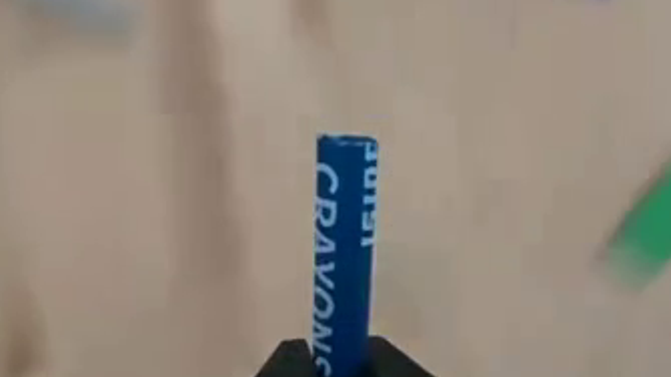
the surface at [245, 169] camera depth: 265 millimeters
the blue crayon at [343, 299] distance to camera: 88 millimeters
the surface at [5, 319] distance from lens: 257 millimeters
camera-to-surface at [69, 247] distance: 261 millimeters
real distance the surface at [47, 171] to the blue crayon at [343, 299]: 216 millimeters
